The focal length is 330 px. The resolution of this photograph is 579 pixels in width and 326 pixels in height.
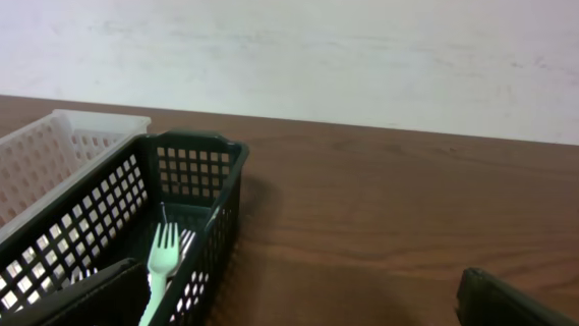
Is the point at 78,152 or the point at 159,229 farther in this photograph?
the point at 78,152

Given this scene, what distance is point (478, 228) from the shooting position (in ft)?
1.211

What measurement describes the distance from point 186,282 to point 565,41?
2.000 ft

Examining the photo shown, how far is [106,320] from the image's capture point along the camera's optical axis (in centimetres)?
7.9

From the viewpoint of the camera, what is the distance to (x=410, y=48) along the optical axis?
1.696ft

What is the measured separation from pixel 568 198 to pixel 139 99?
0.710 meters

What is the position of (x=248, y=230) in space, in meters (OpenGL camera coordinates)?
(-0.044, -0.074, -0.360)

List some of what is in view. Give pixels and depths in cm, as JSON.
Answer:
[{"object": "white basket", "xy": [39, 161], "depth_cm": 36.0}, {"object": "black basket", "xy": [197, 165], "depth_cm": 36.3}, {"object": "fork", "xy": [160, 267], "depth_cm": 29.1}]

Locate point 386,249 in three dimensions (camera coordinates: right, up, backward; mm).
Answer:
(101, -90, -339)

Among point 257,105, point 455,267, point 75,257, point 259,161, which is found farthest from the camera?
point 257,105

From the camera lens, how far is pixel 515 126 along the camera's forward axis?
55.8cm

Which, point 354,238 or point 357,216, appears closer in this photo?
point 354,238

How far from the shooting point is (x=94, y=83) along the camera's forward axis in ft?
2.077

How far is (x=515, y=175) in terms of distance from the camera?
47.1 centimetres

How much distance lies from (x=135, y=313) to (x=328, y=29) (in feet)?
1.656

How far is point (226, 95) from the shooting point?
60.3 centimetres

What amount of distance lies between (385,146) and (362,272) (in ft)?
0.916

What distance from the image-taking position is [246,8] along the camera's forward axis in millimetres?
520
